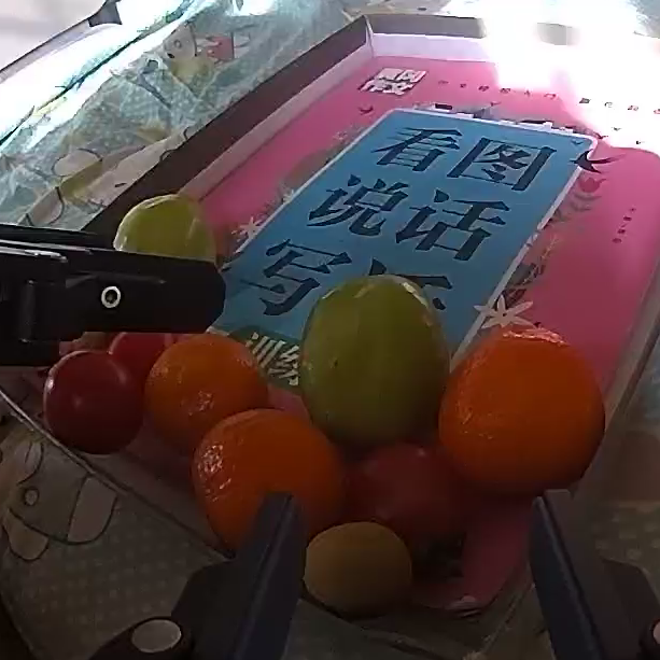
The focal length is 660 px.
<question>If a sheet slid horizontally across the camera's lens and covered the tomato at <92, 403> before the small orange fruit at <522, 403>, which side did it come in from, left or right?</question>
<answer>Left.</answer>
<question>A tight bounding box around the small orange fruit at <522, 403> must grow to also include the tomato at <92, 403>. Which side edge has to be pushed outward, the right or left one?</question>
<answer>Left.</answer>
